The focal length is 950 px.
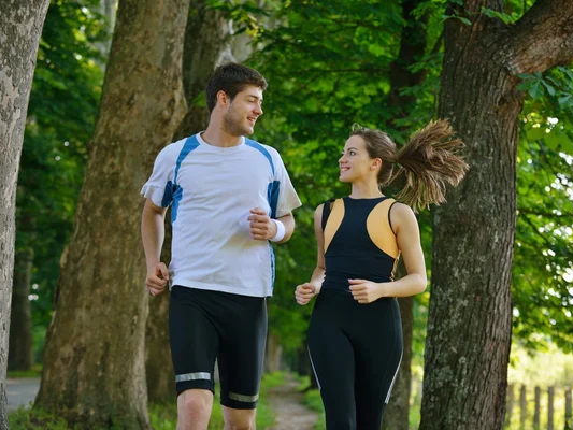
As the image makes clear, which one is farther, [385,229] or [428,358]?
[428,358]

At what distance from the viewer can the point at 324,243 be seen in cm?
558

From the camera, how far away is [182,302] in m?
5.25

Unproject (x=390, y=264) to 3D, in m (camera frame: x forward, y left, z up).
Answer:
(5.38, -0.59, -0.28)

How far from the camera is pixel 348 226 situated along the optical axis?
213 inches

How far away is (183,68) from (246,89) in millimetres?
9621

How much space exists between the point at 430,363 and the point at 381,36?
25.1ft

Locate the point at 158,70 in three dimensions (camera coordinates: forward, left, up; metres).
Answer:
(10.63, 1.43, 1.61)

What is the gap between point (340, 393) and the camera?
5.11 metres

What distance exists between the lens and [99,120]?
10.7 meters

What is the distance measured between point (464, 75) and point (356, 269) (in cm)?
362

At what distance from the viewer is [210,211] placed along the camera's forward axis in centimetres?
538

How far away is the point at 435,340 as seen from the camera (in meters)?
8.37

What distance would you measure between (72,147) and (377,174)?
70.2ft

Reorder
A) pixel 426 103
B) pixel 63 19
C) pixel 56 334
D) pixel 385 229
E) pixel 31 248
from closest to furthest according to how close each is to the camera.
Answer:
pixel 385 229 < pixel 56 334 < pixel 426 103 < pixel 63 19 < pixel 31 248

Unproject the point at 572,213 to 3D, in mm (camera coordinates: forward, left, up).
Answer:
(14228, -4287, 24)

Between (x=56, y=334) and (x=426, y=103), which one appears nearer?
(x=56, y=334)

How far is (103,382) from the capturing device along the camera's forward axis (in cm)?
1016

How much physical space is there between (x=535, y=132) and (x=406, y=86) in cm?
517

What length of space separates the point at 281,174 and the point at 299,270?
16.5m

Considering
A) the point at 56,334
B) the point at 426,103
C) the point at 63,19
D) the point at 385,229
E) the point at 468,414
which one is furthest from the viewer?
the point at 63,19

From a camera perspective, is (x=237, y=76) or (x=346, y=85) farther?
(x=346, y=85)

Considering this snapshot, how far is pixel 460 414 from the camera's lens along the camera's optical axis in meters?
8.17
